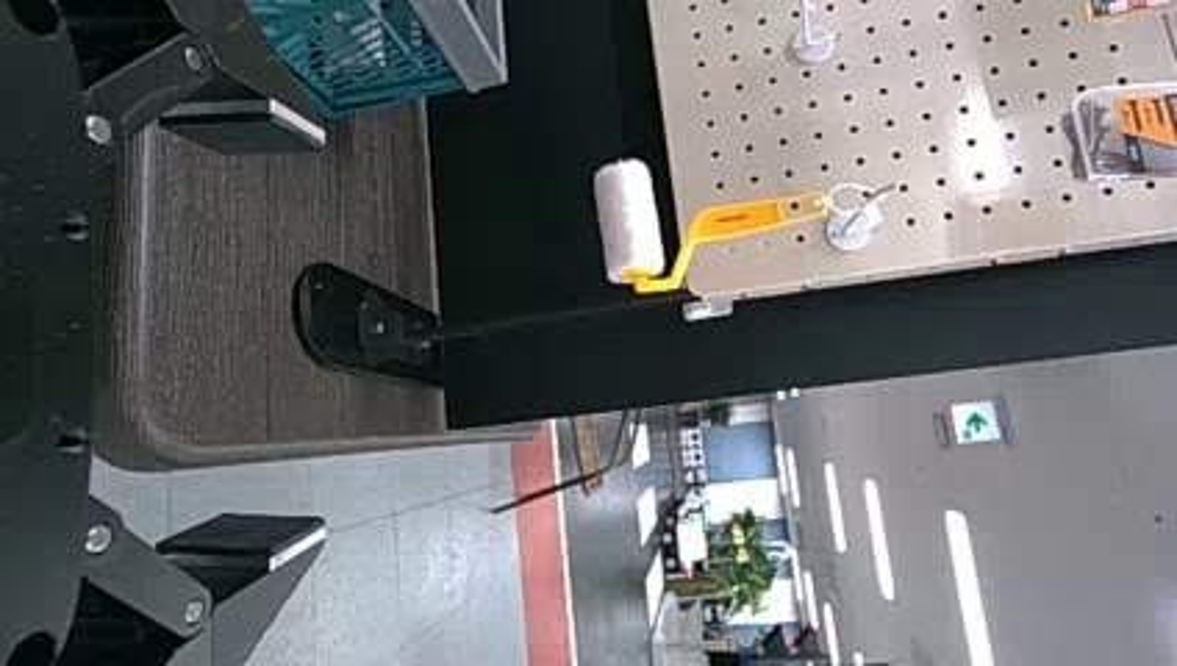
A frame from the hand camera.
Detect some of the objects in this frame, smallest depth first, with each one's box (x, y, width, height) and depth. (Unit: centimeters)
- yellow paint roller: [594, 161, 236, 133], 42.1 cm
- teal plastic basket: [247, 0, 217, 119], 44.4 cm
- white hook: [824, 183, 73, 70], 48.3 cm
- metal pegboard: [650, 0, 527, 297], 48.9 cm
- white hook: [794, 0, 44, 64], 51.3 cm
- green exit sign: [949, 400, 56, 47], 302.2 cm

